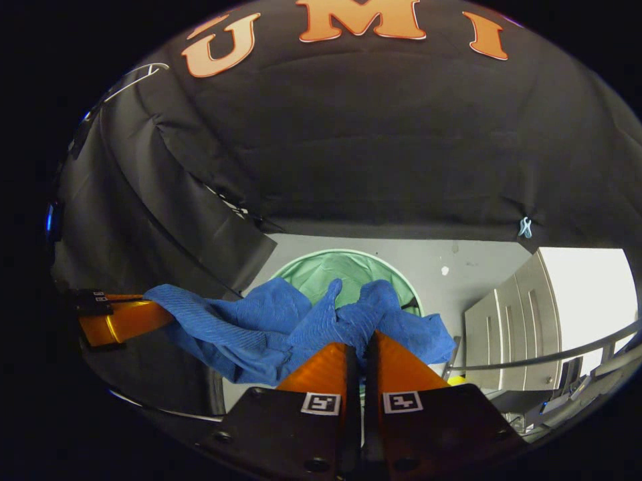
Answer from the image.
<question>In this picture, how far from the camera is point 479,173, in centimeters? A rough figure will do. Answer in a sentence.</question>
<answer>In camera coordinates, point 479,173 has a depth of 66 cm.</answer>
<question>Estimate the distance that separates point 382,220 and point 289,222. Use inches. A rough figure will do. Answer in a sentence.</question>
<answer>A straight line from point 382,220 to point 289,222 would be 18 in long.</answer>
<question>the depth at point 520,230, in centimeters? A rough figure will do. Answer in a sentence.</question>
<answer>The camera is separated from point 520,230 by 83 cm.</answer>
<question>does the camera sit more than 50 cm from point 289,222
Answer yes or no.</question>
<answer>yes</answer>
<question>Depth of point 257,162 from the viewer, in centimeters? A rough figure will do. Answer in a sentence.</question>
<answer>The distance from the camera to point 257,162 is 79 cm.</answer>
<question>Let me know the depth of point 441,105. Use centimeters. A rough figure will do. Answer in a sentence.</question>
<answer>The range from the camera to point 441,105 is 47 cm.</answer>
